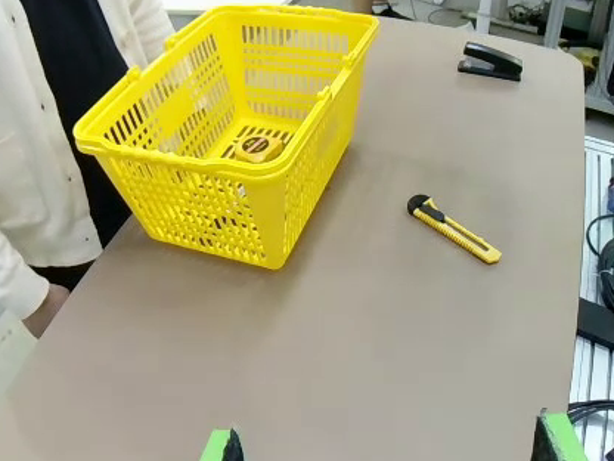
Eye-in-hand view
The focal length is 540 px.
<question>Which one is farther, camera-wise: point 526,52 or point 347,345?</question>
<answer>Point 526,52.</answer>
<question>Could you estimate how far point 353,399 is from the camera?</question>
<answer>51.4cm.</answer>
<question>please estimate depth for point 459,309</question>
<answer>57.8cm.</answer>
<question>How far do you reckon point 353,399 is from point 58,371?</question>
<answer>33.9cm.</answer>
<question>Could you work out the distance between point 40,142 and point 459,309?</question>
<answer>56.0cm.</answer>
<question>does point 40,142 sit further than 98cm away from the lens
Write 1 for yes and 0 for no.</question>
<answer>0</answer>
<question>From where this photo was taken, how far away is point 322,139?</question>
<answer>60.4cm.</answer>
